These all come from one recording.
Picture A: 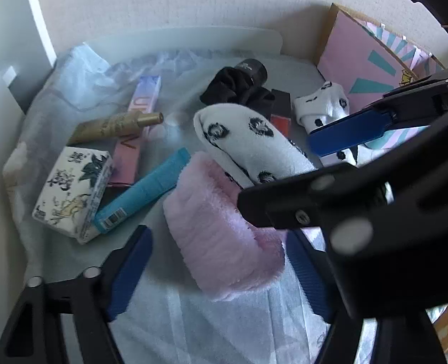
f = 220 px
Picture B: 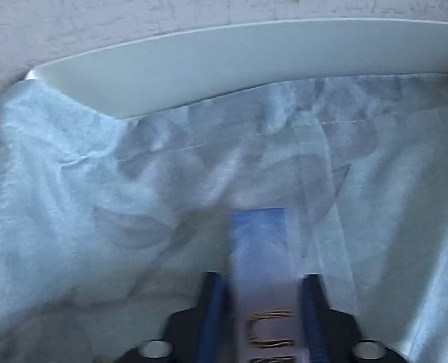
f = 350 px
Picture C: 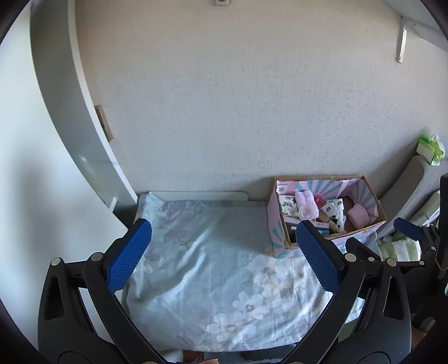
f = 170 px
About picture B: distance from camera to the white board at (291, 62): 0.180 m
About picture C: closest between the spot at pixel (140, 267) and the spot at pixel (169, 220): The spot at pixel (140, 267)
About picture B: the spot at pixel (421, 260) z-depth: 0.137 m
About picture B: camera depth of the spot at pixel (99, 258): 0.149 m
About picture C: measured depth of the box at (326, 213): 0.406 m
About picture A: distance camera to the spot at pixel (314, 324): 0.130 m
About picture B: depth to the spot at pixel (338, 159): 0.167 m
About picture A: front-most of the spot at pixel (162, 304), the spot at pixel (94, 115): The spot at pixel (162, 304)
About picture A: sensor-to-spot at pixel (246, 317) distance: 0.131 m
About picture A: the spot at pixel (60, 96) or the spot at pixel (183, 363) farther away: The spot at pixel (60, 96)
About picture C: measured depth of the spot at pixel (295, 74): 0.224 m
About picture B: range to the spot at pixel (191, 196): 0.163 m
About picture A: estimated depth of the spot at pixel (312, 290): 0.077 m
